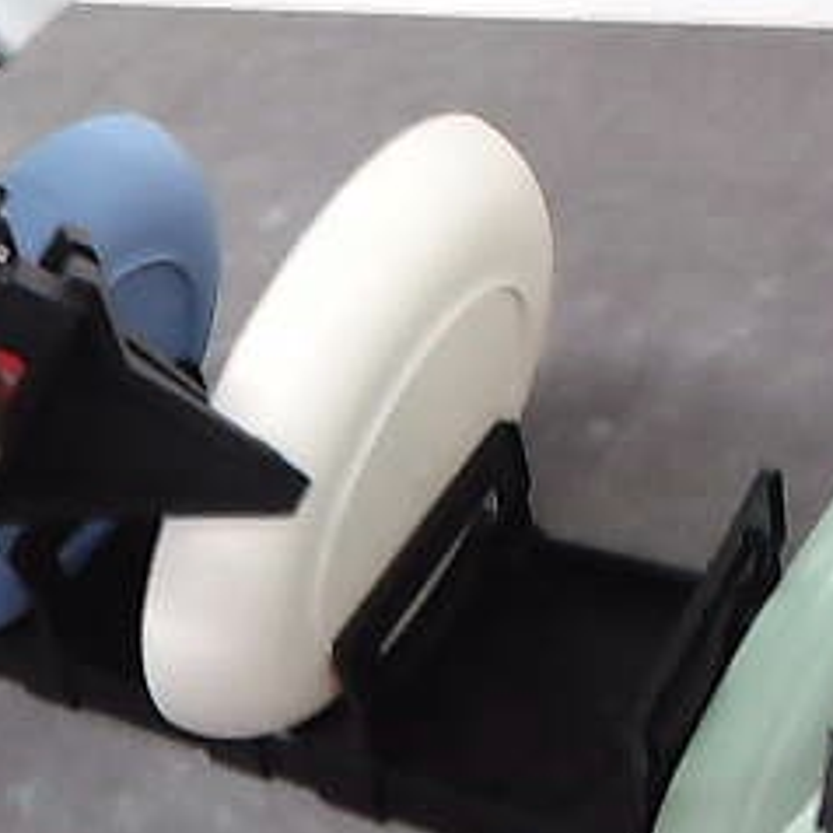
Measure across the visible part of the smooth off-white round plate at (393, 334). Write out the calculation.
Real size ≈ 19.1 cm
Opposite edges: (157, 707), (521, 158)
Size in the image = sqrt((521 - 157)^2 + (707 - 158)^2) = 659 px
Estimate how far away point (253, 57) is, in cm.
96.7
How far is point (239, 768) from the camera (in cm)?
54.1
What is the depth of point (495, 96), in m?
0.852
